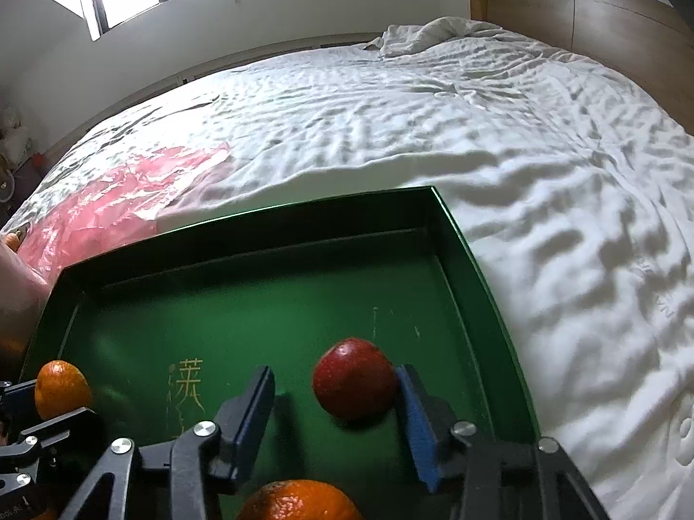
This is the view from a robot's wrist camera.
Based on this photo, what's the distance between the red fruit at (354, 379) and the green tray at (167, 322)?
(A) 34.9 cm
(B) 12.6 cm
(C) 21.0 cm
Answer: B
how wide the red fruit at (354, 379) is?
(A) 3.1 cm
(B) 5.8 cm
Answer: A
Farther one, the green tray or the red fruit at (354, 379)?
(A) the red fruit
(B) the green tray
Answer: B
